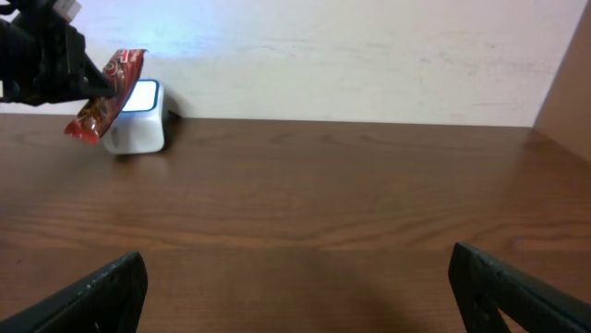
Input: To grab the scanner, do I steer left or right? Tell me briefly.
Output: Hmm, left.
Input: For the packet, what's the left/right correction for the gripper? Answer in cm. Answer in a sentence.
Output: It comes to 24.1cm to the left.
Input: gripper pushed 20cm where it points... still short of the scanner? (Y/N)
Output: Y
